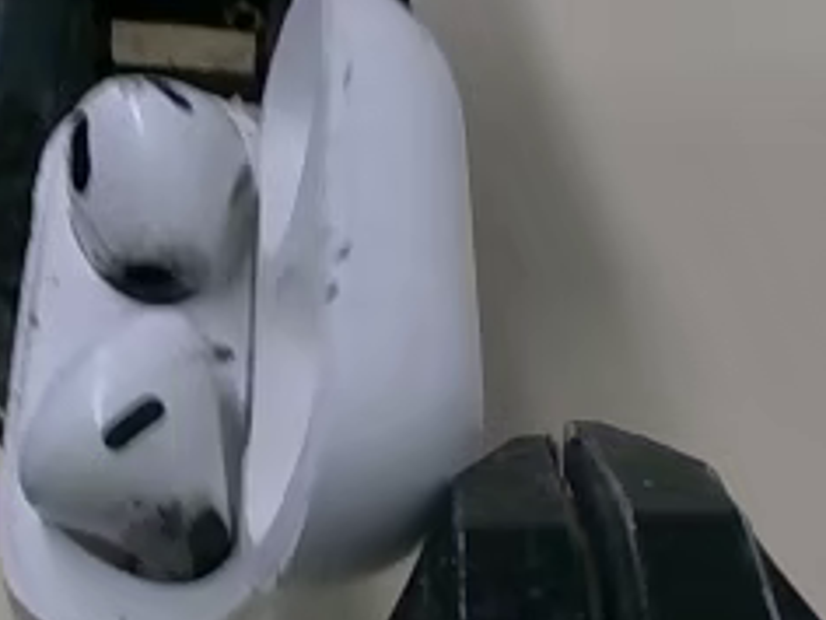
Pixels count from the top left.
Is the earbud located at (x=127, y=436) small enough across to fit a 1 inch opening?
yes
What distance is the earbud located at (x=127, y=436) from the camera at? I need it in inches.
That's 3.4 inches.
